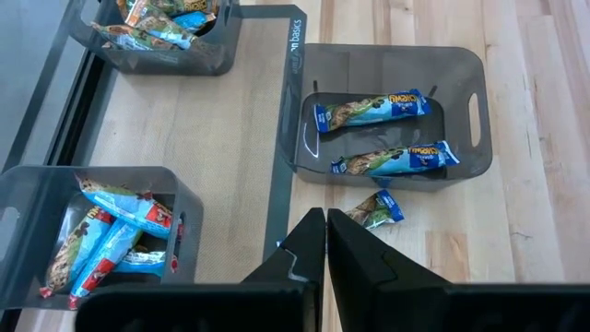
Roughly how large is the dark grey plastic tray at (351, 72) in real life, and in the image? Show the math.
Physical span: about 21.6 cm
Opposite edges: (283, 115), (489, 120)
Span in pixels = sqrt((489 - 283)^2 + (120 - 115)^2) = 206 px
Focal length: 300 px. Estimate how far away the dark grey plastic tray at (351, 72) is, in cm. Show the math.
Depth = focal length * physical span / span in pixels = 300 * 21.6 / 206 = 31.5 cm
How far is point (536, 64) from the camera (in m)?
0.372
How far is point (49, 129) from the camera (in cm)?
39.6
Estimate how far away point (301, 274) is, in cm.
6.1
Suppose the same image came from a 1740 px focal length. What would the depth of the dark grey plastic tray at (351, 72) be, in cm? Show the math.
Depth = focal length * physical span / span in pixels = 1740 * 21.6 / 206 = 182.4 cm
